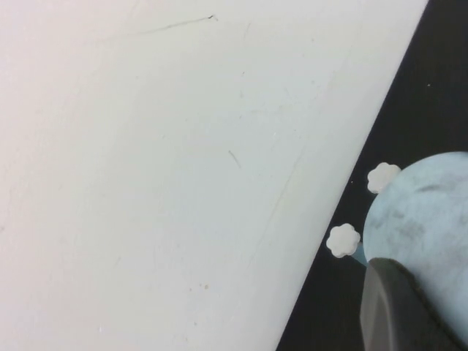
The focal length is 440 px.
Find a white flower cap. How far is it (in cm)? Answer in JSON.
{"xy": [344, 240], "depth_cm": 40.5}
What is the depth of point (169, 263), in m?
0.459
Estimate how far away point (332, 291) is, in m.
0.554
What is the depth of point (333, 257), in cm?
57.9
